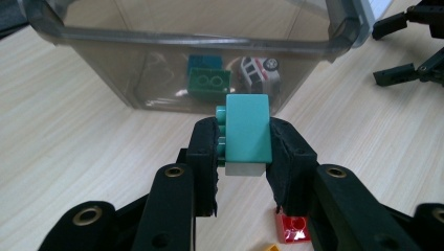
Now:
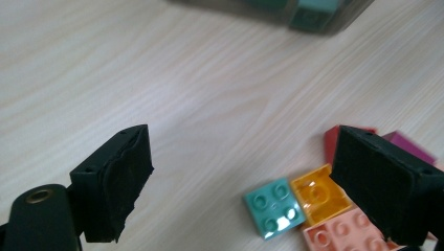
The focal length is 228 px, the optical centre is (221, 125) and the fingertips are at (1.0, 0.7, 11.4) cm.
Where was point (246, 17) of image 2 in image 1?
[198, 112]
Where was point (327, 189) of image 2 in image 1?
out of view
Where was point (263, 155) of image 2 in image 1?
[224, 239]
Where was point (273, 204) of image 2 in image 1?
out of view
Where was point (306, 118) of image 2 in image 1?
[258, 196]
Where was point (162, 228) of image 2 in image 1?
out of view
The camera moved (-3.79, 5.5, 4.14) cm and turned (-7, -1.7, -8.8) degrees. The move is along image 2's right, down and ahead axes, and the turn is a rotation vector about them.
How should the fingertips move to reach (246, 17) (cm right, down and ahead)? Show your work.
In image 1: (198, 112)
Lens distortion: small
Without the rotation = (198, 112) rotated by (7, 1.7, 8.8) degrees = (209, 81)
Parallax in y = 81 - 17 = 64 px
Pixels from centre = 81 - 125 = -44 px
Depth = (focal length × move down - pixels from centre × move ahead) / parallax = (228 × 5.5 - (-44) × 4.14) / 64 = (1254 - (-182.16)) / 64 = 1436.16 / 64 = 22.4 cm
Right of the camera = (x - centre x) × depth / focal length = (246 - 221) × 22.4 / 228 = 2.5 cm
Down from the camera = (y - centre y) × depth / focal length = (17 - 125) × 22.4 / 228 = -10.6 cm
Offset = (right, down, depth) - fingertips = (2.5, -10.6, 22.4) - (1.0, 0.7, 11.4) = (1.5, -11.3, 11.0) cm
Between the fingers? no
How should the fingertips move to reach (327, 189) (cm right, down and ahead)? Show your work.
In image 1: out of view, so can't triangulate
Depth by eye ≈ 15.6 cm
Right of the camera = (x - centre x) × depth / focal length = (327 - 221) × 15.6 / 228 = 7.3 cm
Down from the camera = (y - centre y) × depth / focal length = (189 - 125) × 15.6 / 228 = 4.4 cm
Offset = (right, down, depth) - fingertips = (7.3, 4.4, 15.6) - (1.0, 0.7, 11.4) = (6.3, 3.7, 4.2) cm
Between the fingers? no
